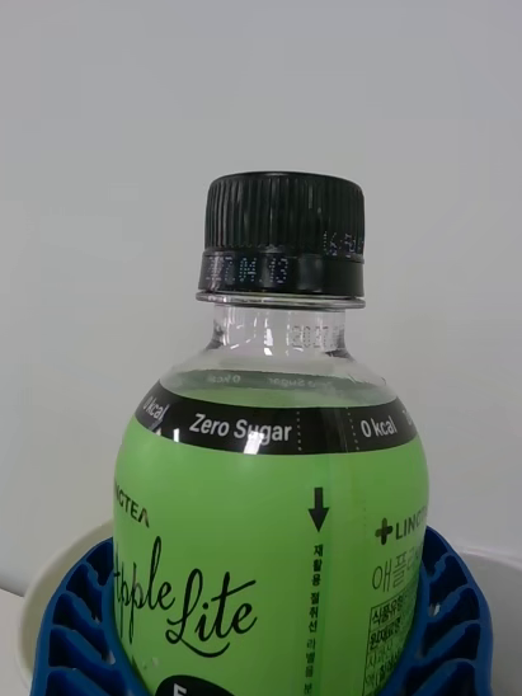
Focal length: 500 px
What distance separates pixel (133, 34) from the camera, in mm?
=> Estimated at 336 mm.
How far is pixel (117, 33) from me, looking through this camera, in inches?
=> About 13.4 in.
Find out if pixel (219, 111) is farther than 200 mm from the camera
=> yes
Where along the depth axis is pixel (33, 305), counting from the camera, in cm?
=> Roughly 46.4 cm.
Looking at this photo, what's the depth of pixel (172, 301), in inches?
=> 15.5 in.
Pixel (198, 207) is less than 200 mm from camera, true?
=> no
